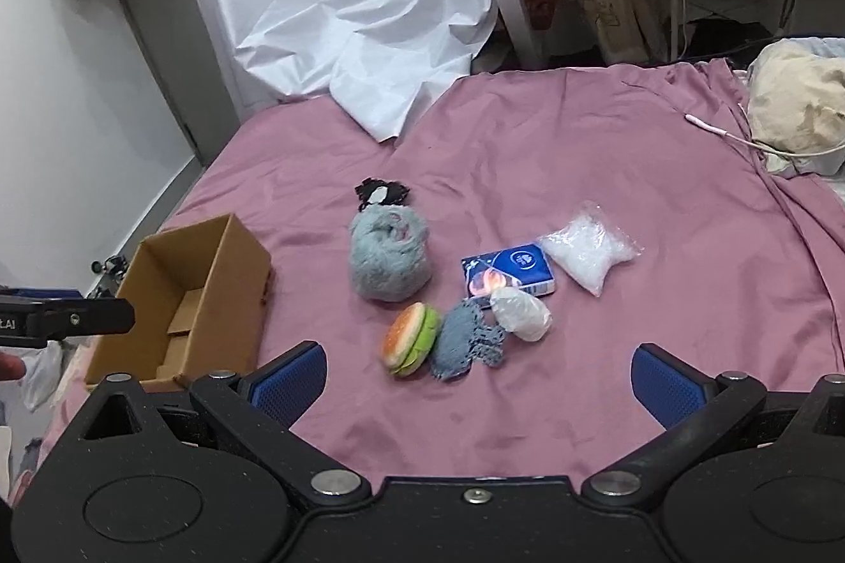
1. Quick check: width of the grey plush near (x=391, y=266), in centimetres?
6.7 centimetres.
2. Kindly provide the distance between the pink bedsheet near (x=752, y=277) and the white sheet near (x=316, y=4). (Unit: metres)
0.930 metres.
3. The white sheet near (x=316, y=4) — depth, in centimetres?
88.1 centimetres.
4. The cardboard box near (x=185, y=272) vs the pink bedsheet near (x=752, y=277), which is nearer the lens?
The pink bedsheet.
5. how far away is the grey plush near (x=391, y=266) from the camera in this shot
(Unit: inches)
15.7 inches.
